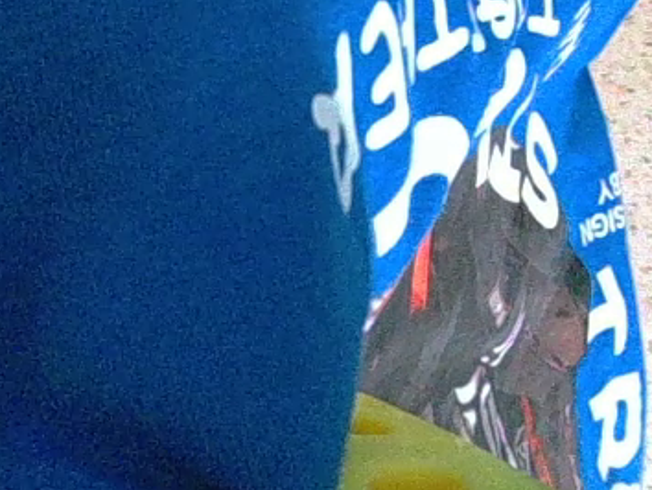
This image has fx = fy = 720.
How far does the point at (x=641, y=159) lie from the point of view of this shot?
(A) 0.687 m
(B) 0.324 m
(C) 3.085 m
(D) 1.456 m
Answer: B
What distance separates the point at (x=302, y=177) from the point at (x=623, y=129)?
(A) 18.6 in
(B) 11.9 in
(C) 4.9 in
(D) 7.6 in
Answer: B
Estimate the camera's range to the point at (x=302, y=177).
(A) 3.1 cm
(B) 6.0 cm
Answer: B
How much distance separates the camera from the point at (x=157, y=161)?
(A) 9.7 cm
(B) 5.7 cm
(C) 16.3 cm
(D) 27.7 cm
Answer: B
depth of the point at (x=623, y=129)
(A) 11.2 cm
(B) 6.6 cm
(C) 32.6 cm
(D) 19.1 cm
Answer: C
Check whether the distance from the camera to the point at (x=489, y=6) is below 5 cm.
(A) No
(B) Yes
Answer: A
